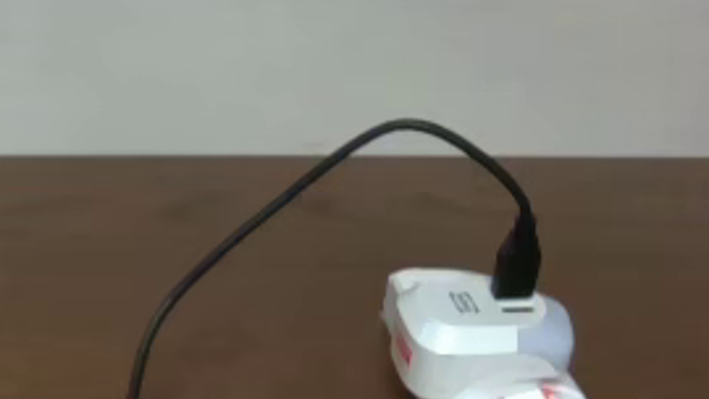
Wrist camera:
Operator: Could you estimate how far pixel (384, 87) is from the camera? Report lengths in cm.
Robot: 60.6cm.
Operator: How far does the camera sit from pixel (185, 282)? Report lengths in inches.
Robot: 16.9in.
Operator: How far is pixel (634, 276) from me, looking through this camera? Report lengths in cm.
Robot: 50.7cm.
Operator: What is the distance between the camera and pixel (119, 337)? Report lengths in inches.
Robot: 15.8in.
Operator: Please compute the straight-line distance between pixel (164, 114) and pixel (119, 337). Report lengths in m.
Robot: 0.223m.
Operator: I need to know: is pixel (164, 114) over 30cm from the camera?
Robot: Yes.
